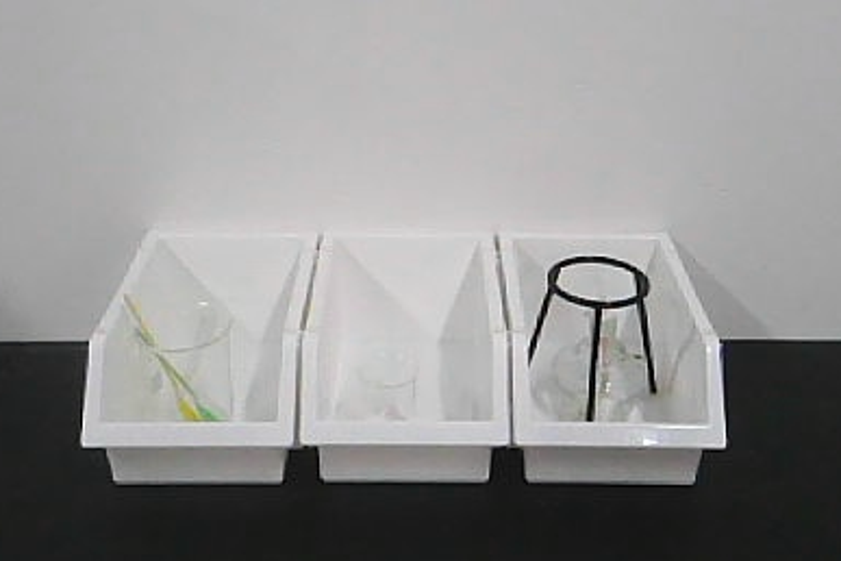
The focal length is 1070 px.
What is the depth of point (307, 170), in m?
0.95
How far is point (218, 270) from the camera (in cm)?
96.6
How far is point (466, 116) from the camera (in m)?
0.92
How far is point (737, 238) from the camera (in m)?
0.97
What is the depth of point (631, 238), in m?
0.95
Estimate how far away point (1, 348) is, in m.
1.01
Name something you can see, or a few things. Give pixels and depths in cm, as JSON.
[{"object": "clear glass flask", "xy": [622, 368], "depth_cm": 90.0}, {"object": "black wire tripod stand", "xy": [631, 301], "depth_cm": 97.0}, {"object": "small clear glass beaker", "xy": [390, 379], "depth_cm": 93.1}]
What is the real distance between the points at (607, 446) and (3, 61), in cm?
59.2
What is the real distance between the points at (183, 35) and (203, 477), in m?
0.36
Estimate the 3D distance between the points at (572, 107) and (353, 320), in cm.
27.9
